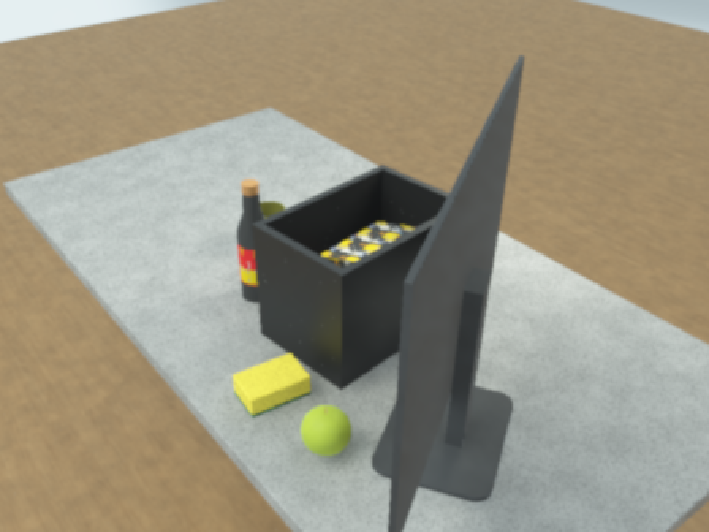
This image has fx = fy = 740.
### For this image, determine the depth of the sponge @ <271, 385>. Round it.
112 cm

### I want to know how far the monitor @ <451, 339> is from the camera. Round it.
91 cm

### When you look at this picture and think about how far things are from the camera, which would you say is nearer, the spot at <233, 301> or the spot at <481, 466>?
The spot at <481, 466>

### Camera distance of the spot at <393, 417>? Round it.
111 cm

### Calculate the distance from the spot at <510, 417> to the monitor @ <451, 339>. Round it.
27 cm

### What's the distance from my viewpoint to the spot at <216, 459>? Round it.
193 cm

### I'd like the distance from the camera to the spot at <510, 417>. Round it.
111 cm

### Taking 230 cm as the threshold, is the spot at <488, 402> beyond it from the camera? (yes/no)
No

